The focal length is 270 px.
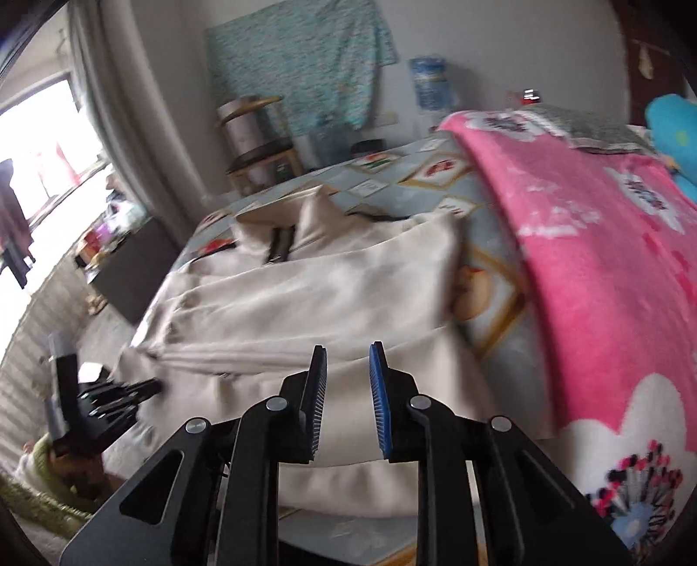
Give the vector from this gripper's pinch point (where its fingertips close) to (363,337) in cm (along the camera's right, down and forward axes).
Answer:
(1.5, 0.6, 11.0)

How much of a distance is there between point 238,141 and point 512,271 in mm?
1880

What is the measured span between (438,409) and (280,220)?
40.8 centimetres

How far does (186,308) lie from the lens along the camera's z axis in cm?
35.0

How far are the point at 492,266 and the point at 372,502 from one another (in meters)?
0.252

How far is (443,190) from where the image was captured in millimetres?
387

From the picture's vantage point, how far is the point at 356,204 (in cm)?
46.7

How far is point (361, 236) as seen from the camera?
383 mm

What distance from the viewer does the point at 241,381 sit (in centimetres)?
24.7

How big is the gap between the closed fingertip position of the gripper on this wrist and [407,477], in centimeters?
11.1

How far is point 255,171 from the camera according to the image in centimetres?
167.3

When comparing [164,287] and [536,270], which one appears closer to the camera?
[536,270]

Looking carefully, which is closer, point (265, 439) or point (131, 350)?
point (265, 439)

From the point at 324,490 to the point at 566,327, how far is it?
259 mm

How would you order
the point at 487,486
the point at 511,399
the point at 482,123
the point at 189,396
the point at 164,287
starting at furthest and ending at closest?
the point at 482,123, the point at 164,287, the point at 189,396, the point at 511,399, the point at 487,486

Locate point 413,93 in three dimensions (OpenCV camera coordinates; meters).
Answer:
(0.472, -1.373, 1.466)

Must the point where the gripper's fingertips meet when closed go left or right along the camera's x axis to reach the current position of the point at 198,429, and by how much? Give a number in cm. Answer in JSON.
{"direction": "left", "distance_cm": 4.5}

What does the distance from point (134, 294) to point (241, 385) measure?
150.4 centimetres

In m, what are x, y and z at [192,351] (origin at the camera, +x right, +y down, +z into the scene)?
(-0.184, 0.073, 0.280)

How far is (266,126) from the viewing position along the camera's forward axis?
1.680 metres

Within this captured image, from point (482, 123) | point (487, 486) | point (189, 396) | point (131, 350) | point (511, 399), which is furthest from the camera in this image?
point (482, 123)

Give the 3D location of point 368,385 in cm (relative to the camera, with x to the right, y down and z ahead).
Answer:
(1.9, 7.7, 20.8)

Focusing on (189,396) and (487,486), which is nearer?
(487,486)

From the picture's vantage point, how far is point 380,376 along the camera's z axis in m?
0.095

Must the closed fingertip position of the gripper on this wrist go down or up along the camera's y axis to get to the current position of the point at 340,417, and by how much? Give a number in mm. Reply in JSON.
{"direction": "down", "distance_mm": 65}

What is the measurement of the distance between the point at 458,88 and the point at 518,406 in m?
2.031

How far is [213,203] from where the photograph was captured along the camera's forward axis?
58.98 inches
